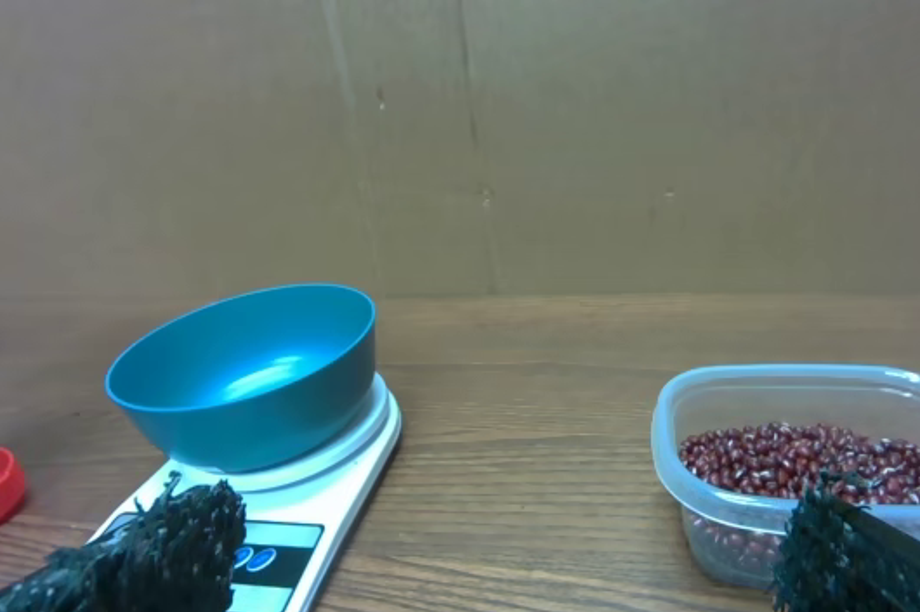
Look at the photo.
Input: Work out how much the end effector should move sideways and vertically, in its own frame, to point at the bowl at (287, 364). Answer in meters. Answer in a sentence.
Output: Move the gripper 0.19 m left and 0.15 m down.
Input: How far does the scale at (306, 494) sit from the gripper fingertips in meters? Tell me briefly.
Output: Around 0.29 m to the scale at (306, 494).
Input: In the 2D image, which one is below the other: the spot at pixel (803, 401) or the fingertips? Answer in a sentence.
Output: The fingertips appear below the spot at pixel (803, 401) in the 2D image.
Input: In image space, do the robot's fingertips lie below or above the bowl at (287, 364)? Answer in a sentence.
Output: The robot's fingertips appear below the bowl at (287, 364) in the picture.
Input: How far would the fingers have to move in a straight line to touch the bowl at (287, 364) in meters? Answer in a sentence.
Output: The gap is 0.40 m.
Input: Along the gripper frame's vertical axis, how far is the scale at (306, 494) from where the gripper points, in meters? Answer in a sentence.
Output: It's 0.18 m down in the gripper's frame.
